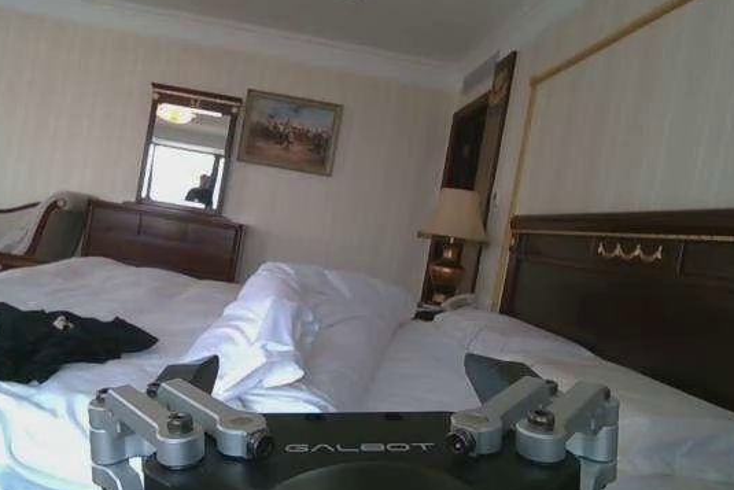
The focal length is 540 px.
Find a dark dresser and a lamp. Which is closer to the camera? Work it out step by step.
Dark dresser: pixel (196, 245), depth: about 398.4 cm
Lamp: pixel (456, 220), depth: about 316.4 cm
Compare the depths: 316.4 < 398.4
Answer: lamp
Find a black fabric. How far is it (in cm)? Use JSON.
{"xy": [32, 343], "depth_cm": 101.2}
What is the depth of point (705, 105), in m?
1.697
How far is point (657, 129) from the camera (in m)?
1.898
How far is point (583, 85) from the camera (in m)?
2.477
